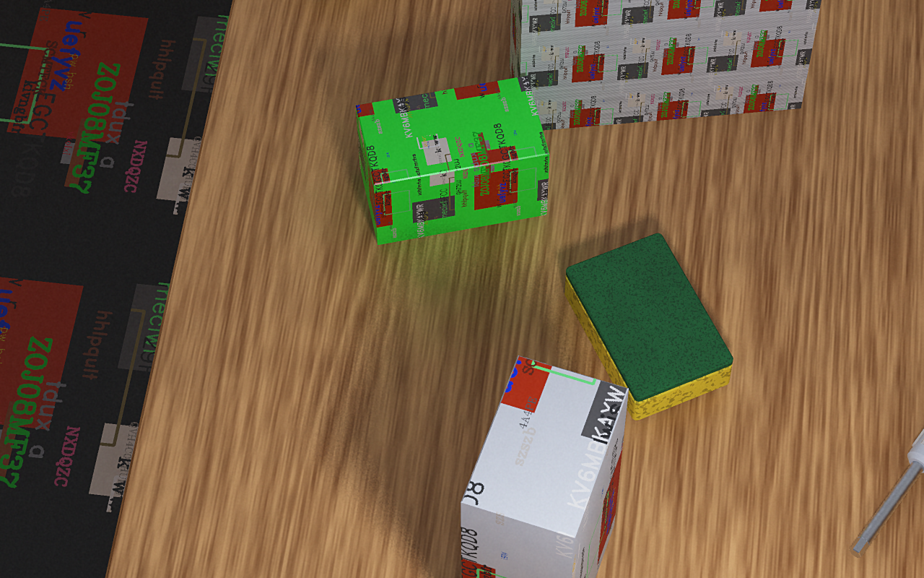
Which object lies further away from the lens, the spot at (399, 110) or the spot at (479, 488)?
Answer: the spot at (399, 110)
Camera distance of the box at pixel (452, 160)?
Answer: 1.61 m
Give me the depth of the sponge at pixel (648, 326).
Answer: 1.59 m
